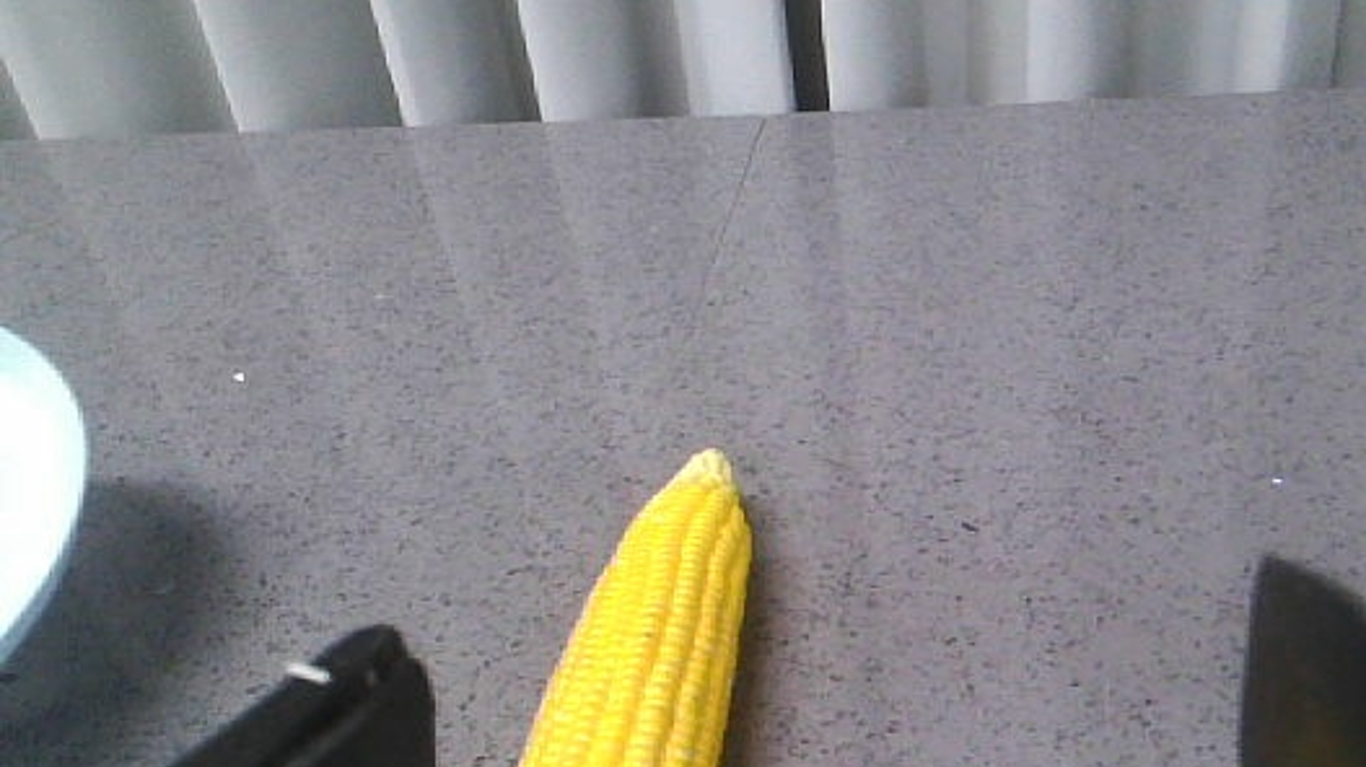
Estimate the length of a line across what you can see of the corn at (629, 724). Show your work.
True size ≈ 4.6 cm
Edges: (545, 697), (717, 754)
Size in the image = √((717 − 545)² + (754 − 697)²) = 181 px
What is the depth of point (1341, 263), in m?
0.55
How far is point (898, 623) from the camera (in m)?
0.40
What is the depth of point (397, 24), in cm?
74.2
